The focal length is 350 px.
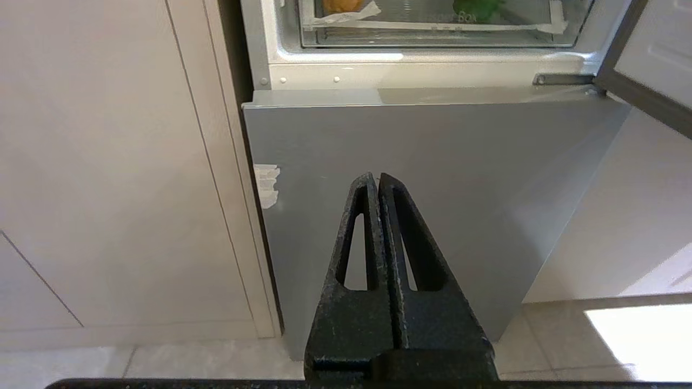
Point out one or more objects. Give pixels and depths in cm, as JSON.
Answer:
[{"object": "fridge drawer", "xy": [432, 38], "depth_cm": 52.4}]

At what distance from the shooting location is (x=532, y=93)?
1.733ft

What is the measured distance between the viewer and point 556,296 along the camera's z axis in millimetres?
1009

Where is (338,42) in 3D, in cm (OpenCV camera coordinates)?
(-1.3, -22.7, 52.1)

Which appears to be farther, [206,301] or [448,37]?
[206,301]

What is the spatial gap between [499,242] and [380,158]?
33.6 cm

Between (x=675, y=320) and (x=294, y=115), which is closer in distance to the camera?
(x=294, y=115)

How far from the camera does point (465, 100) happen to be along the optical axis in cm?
51.3

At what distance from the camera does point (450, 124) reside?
525 mm

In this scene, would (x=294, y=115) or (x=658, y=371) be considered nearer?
(x=294, y=115)

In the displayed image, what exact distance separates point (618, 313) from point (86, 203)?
1397mm

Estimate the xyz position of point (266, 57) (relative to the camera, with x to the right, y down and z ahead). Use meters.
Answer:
(-0.116, -0.196, 0.500)

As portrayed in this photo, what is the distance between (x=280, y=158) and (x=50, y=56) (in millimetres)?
341

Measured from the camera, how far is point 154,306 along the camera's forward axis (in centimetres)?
86.9

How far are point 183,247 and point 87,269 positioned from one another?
0.227 metres

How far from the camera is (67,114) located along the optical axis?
53.4 centimetres

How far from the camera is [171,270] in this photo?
78.8 centimetres

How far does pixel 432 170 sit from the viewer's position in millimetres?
577
